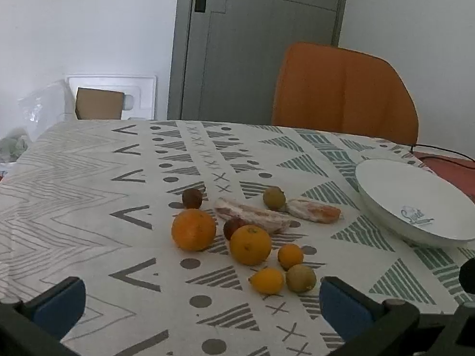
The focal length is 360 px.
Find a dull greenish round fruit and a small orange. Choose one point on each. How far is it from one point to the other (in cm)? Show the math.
Dull greenish round fruit: pixel (299, 278), depth: about 29.2 cm
Small orange: pixel (193, 231), depth: about 32.0 cm
Difference across the image: about 9.9 cm
Depth difference = 32.0 - 29.2 = 2.8 cm
Total distance = sqrt(difference across the image^2 + depth difference^2) = sqrt(9.9^2 + 2.8^2) = 10.3 cm
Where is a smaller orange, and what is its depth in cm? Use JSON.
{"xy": [289, 255], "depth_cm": 31.9}
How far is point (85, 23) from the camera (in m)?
1.51
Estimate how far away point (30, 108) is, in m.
1.51
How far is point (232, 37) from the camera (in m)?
1.65
